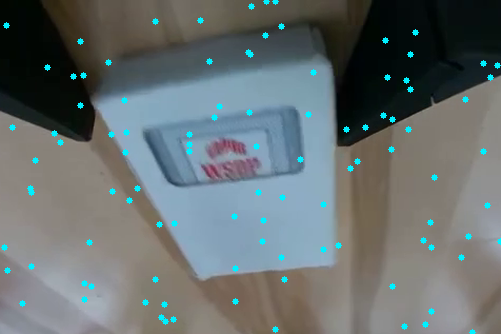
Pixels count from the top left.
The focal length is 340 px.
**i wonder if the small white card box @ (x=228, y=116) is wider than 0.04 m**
yes

